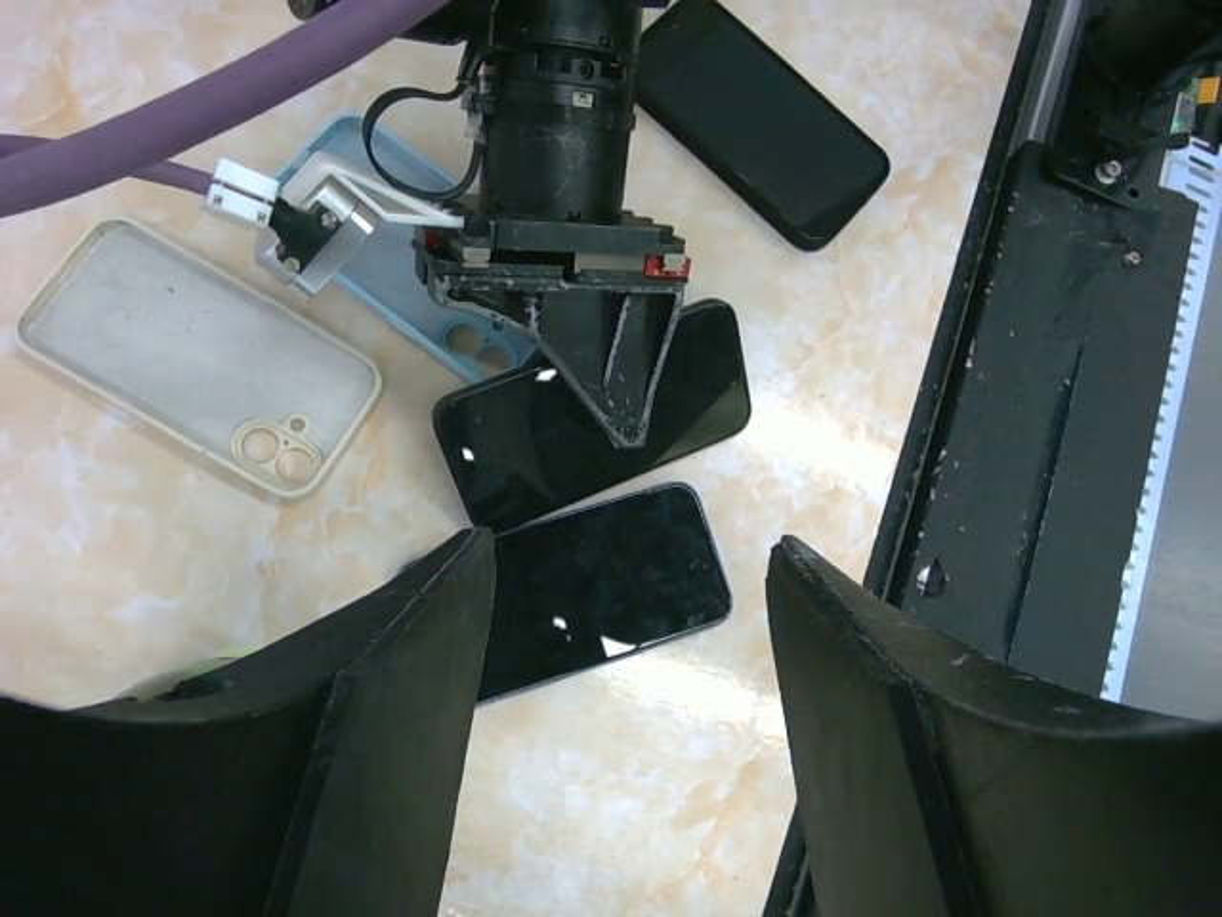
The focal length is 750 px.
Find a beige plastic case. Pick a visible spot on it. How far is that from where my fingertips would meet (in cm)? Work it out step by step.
Where the fingertips would meet: pixel (625, 556), depth ≈ 14.9 cm
Beige plastic case: pixel (159, 333), depth ≈ 34.4 cm
Forward = object depth - fingertip depth = 34.4 - 14.9 = 19.5 cm
Right of the fingertips ≈ -21.5 cm
Down from the fingertips ≈ -7.8 cm
Total distance = √(forward² + right² + down²) = √(19.5² + (-21.5)² + (-7.8)²) = 30.1 cm
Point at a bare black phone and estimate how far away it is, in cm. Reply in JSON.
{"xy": [715, 85], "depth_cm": 40.3}
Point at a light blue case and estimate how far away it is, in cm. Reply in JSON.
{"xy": [472, 344], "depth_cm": 36.4}
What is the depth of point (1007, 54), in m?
0.451
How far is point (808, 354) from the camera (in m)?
0.393
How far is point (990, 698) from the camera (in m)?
0.071
